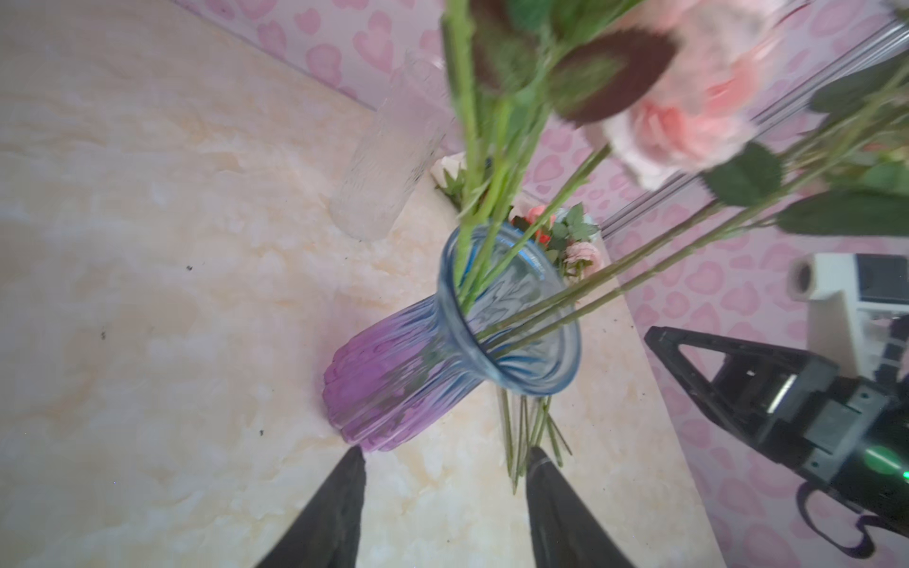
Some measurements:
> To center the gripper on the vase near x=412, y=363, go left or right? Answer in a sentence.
In this image, the vase near x=412, y=363 sits on the gripper's left.
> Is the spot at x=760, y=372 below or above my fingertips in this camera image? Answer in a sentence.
In the camera image, the spot at x=760, y=372 is above the fingertips.
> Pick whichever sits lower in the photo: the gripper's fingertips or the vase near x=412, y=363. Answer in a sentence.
The gripper's fingertips are lower in the photo.
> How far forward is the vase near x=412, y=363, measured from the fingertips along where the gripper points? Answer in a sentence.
Along the tool axis, the vase near x=412, y=363 sits beyond the tool tip by 0.120m.
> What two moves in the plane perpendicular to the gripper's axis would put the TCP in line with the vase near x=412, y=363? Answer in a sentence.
To line the gripper up with the vase near x=412, y=363 in its own frame, it should move 0.020m left and 0.063m down.
